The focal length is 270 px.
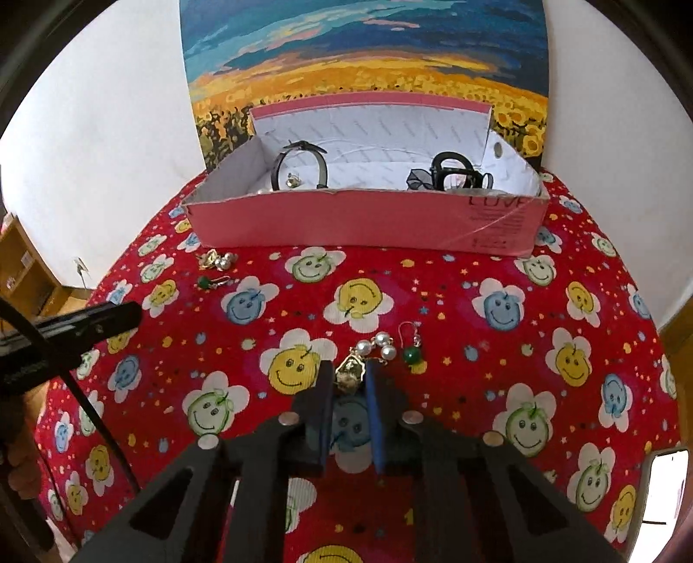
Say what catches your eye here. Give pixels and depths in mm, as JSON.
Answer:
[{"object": "cloth-covered counter", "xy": [477, 390], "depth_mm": 115}, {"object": "gold pearl earring", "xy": [352, 373], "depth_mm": 123}]

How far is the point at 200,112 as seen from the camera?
0.906 feet

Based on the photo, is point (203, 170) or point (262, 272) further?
point (203, 170)

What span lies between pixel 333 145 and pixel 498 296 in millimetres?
249

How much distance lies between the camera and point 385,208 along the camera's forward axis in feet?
0.508

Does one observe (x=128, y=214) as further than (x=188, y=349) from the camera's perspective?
Yes

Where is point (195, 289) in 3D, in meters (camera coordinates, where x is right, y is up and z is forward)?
(-0.116, 0.008, 0.181)

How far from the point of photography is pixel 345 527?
80 millimetres

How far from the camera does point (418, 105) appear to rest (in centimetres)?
21.8

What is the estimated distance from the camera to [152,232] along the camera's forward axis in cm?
25.6

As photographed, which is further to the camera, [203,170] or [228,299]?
[203,170]

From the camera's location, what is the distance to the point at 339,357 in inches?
5.30

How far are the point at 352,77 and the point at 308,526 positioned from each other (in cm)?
39.1

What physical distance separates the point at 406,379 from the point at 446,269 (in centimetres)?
8.1

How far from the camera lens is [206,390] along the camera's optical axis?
128mm

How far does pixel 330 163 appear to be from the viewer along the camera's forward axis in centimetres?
29.4

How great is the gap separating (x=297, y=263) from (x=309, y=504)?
5.79 inches

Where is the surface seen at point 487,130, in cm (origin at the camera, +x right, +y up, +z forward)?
(15.2, 18.6, 21.7)
